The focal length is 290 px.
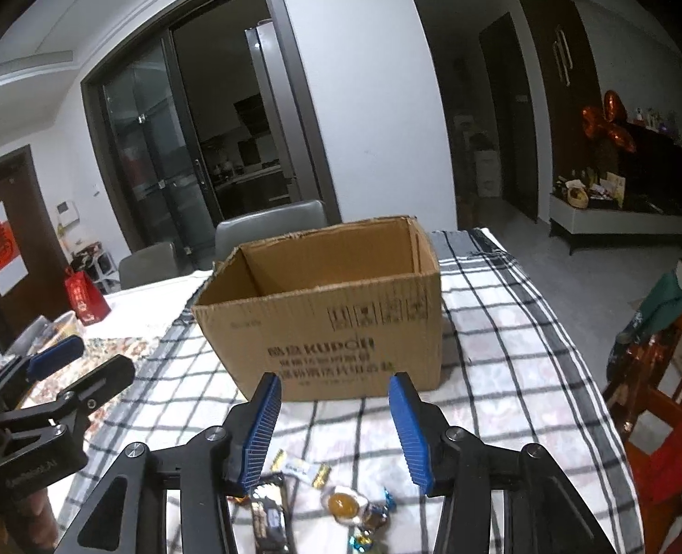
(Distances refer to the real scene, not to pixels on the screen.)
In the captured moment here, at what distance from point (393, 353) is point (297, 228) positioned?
0.562 meters

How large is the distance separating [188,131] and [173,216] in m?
0.603

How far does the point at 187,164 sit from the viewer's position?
147.9 centimetres

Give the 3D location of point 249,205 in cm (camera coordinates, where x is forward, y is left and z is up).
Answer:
(348.4, 117.0, 93.6)

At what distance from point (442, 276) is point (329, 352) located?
0.300 m

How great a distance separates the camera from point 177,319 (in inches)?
22.14

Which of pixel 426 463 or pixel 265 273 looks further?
pixel 265 273

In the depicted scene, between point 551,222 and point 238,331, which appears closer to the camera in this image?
point 238,331

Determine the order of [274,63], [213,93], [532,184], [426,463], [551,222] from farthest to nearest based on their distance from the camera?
[213,93] → [532,184] → [551,222] → [274,63] → [426,463]

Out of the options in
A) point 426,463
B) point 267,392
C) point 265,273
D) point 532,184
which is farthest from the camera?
point 532,184

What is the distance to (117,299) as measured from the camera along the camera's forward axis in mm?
828

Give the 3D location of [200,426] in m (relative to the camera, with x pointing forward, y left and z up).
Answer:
(0.296, 0.181, -0.188)

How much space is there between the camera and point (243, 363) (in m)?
0.278

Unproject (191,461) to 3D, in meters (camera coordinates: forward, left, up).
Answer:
(0.059, 0.042, -0.050)

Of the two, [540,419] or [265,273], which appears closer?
[540,419]

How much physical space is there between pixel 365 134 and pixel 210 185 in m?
0.949

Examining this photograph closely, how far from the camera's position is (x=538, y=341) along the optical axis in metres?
0.298

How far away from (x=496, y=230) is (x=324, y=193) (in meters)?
1.697

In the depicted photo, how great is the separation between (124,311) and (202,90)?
3.539 meters

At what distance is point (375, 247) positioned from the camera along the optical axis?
359 millimetres

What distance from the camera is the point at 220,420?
0.303 meters

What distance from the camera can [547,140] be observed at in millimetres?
1700

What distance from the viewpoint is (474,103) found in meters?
2.705
